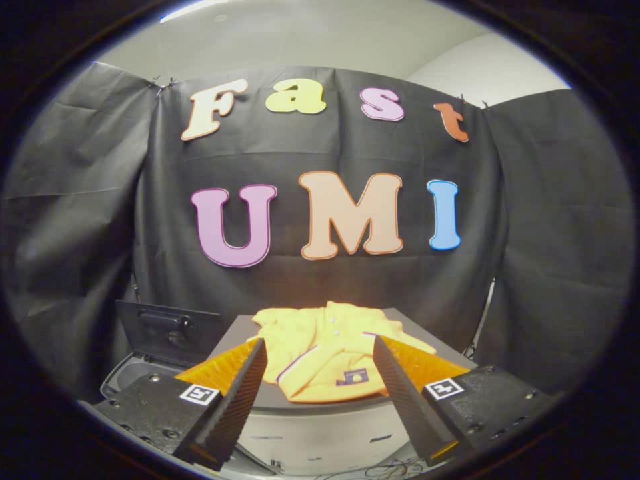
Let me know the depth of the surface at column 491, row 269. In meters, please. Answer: 0.751 m from the camera.
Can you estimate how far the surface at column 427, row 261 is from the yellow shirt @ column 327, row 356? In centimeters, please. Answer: About 59.5 cm.
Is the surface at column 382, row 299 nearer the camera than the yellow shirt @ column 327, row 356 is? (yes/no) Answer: No
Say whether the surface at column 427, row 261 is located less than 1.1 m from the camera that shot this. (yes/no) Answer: Yes
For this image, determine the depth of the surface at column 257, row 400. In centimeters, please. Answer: The surface at column 257, row 400 sits about 17.4 cm away.
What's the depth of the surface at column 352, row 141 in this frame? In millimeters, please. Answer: Estimated at 653 mm.
